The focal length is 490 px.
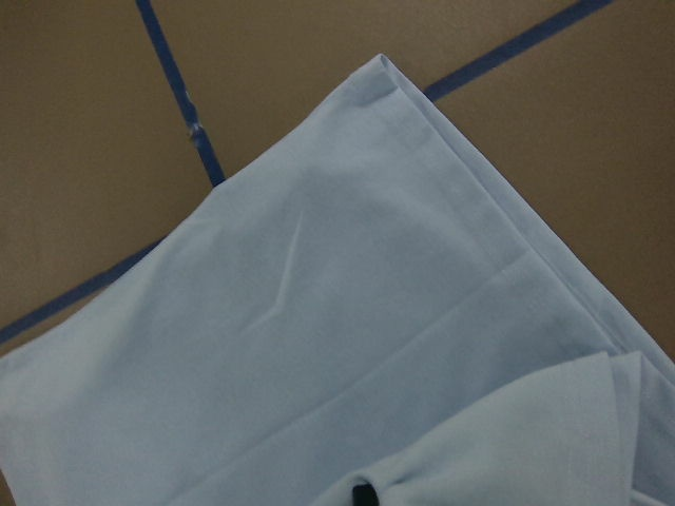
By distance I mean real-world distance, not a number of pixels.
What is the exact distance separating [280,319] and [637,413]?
0.183 metres

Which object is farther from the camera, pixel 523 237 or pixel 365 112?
pixel 365 112

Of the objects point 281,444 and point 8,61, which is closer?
point 281,444

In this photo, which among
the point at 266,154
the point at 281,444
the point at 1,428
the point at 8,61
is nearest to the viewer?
the point at 281,444

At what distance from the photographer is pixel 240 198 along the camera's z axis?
30.0 cm

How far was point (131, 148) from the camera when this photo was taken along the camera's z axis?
33.3 cm

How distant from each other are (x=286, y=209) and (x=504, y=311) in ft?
0.442

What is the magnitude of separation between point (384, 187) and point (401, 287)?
57 mm

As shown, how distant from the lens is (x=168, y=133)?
326mm

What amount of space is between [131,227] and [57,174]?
0.257 ft

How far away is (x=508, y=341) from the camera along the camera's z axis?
24.7cm

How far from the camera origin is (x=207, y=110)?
32.0 cm

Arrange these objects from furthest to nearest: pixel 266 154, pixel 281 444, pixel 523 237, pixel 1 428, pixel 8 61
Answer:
pixel 8 61, pixel 1 428, pixel 266 154, pixel 281 444, pixel 523 237

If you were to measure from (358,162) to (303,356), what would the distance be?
0.115 metres

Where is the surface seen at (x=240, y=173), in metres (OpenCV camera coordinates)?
(-0.061, -0.049, 0.304)

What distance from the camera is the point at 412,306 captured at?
10.33 inches

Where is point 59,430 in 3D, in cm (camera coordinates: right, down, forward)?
(-17.9, 11.5, 31.1)

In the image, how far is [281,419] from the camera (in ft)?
0.898

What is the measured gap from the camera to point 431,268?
0.862 feet

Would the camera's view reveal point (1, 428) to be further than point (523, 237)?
Yes

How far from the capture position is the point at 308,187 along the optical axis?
0.289 m

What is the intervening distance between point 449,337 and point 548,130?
0.122m

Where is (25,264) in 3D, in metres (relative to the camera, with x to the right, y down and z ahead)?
(-0.222, 0.009, 0.345)
